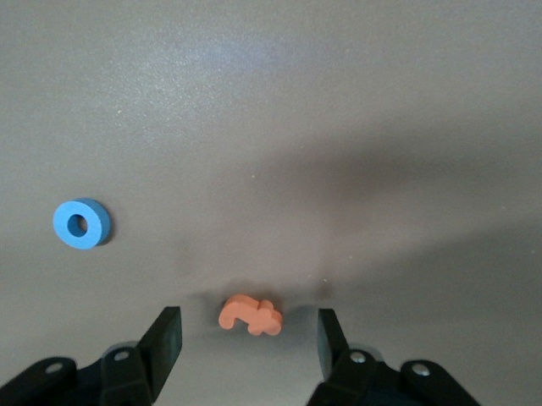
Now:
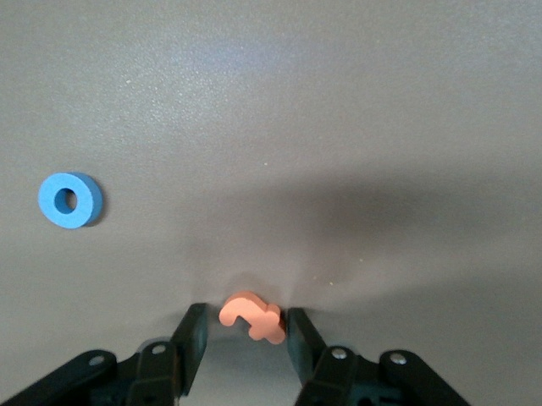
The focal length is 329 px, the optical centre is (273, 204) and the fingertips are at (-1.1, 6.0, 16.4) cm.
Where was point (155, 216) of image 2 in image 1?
[158, 231]
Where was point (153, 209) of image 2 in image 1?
[156, 225]
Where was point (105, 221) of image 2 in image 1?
[114, 239]
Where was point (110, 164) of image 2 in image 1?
[113, 188]
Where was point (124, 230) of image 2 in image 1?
[132, 246]
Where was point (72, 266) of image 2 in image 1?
[90, 281]
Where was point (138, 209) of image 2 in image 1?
[142, 226]
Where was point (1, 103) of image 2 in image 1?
[10, 142]
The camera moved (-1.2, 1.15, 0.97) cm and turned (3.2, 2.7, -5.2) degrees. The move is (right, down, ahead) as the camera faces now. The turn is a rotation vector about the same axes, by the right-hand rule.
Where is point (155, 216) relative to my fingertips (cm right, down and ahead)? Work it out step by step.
Match in image 1: (158, 231)
Lens distortion: small
Corrected for the turn = (158, 231) rotated by (-3.2, -2.7, 5.2) degrees = (137, 239)
Shift in y = 239 - 216 = 23 px
Pixels from centre = 239 - 204 = 35 px
Depth = (focal length * move down - pixels from centre * move ahead) / shift = (329 * 1.15 - 35 * 0.97) / 23 = (378.35 - 33.95) / 23 = 344.4 / 23 = 15.0 cm
Right of the camera = (x - centre x) * depth / focal length = (155 - 273) * 15.0 / 329 = -5.4 cm
Down from the camera = (y - centre y) * depth / focal length = (216 - 204) * 15.0 / 329 = 0.5 cm
Offset = (right, down, depth) - fingertips = (-5.4, 0.5, 15.0) - (-1.1, 6.0, 16.4) = (-4.3, -5.5, -1.4) cm
Between the fingers? no
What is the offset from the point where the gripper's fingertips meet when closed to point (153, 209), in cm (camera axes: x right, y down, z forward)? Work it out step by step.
Match in image 1: (156, 225)
Lens distortion: small
Corrected for the turn = (156, 225) rotated by (-3.2, -2.7, 5.2) degrees = (135, 232)
Shift in y = 232 - 209 = 23 px
Pixels from centre = 232 - 204 = 28 px
Depth = (focal length * move down - pixels from centre * move ahead) / shift = (329 * 1.15 - 28 * 0.97) / 23 = (378.35 - 27.16) / 23 = 351.19 / 23 = 15.3 cm
Right of the camera = (x - centre x) * depth / focal length = (153 - 273) * 15.3 / 329 = -5.6 cm
Down from the camera = (y - centre y) * depth / focal length = (209 - 204) * 15.3 / 329 = 0.2 cm
Offset = (right, down, depth) - fingertips = (-5.6, 0.2, 15.3) - (-1.1, 6.0, 16.4) = (-4.5, -5.8, -1.1) cm
Between the fingers? no
